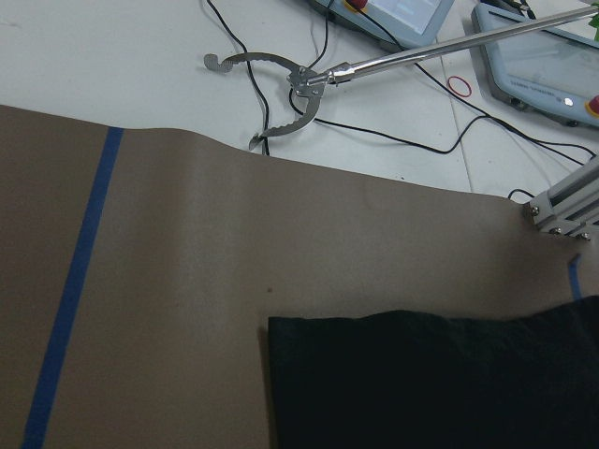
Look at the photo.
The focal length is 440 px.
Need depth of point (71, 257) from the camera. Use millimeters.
270 mm

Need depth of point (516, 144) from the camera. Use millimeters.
633 mm

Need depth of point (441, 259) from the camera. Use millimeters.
357 mm

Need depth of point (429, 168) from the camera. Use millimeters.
557 mm

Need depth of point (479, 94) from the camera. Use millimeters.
667 mm

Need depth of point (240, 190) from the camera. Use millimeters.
330 mm

